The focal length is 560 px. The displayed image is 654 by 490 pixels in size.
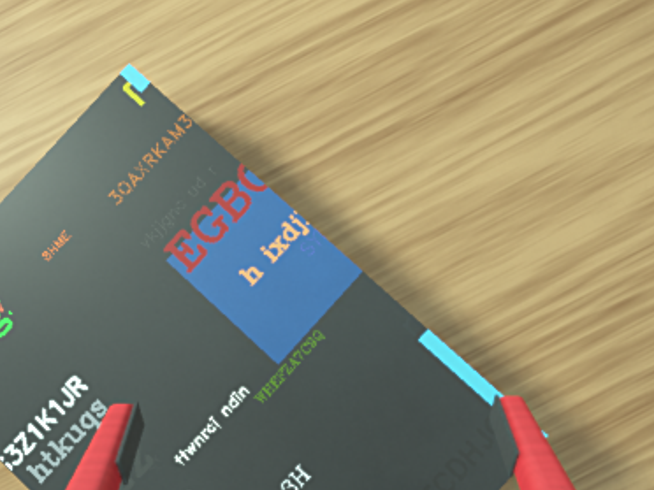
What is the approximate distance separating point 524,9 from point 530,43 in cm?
1.4

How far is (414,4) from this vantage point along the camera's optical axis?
23.6cm

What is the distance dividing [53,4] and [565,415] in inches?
10.46

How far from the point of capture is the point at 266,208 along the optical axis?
194 millimetres

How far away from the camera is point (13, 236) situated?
0.196 metres

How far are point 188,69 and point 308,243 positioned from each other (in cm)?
9.8

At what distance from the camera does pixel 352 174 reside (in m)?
0.227

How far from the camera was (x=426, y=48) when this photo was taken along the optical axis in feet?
0.764

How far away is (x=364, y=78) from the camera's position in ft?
0.762

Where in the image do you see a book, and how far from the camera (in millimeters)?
(218, 364), 187 millimeters

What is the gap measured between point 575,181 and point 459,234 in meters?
0.049

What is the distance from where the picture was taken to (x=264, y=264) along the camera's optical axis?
0.191 m

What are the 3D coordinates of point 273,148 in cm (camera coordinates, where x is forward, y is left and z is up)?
(23.0, 2.2, 3.9)

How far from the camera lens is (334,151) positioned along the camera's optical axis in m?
0.228

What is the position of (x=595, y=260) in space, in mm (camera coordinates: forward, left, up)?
(218, -103, -6)
